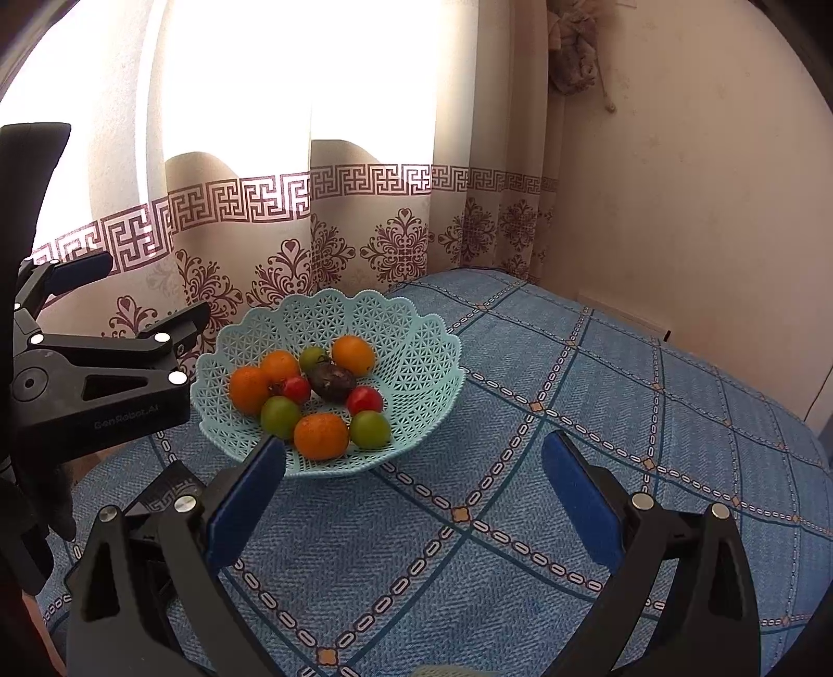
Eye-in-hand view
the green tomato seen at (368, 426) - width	2.9 cm.
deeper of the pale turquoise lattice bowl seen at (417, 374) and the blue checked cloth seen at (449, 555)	The pale turquoise lattice bowl.
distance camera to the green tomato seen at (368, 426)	21.7 cm.
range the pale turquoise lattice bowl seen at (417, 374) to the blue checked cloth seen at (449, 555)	15.7 cm.
